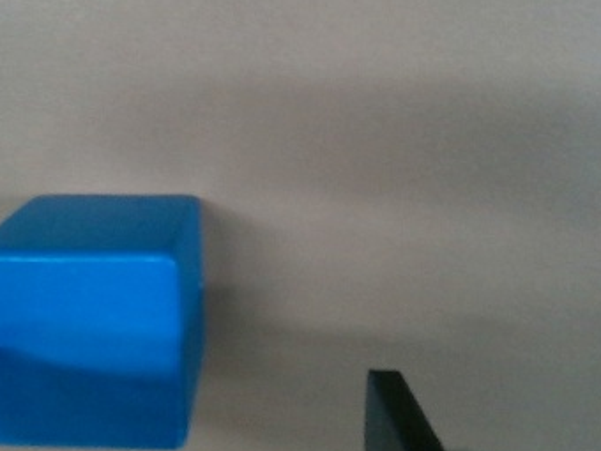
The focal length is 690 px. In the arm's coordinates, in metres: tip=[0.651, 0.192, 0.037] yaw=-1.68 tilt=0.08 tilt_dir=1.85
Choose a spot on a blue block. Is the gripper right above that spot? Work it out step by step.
Blue block: pixel (83, 294)
Going straight down, the gripper lands at: (171, 386)
Gap right in the image ≈ -0.017 m
Gap up in the image ≈ 0.026 m
Image right, in the arm's axes = (cos(yaw), sin(yaw)) = (cos(-1.68), sin(-1.68)) = (-0.109, -0.994)
Image up, in the arm's axes = (-sin(yaw), cos(yaw)) = (0.994, -0.109)
Move = gap right · image right + gap up · image up = -0.017 · (-0.109, -0.994) + 0.026 · (0.994, -0.109) = (0.028, 0.014) m
Target = tip + move = (0.651, 0.192) + (0.028, 0.014) = (0.679, 0.206) m
Distance to move = √(0.028² + 0.014²) = 0.031 m
Lined up (within 0.02 m)? 0.031 ≥ 0.02, so no
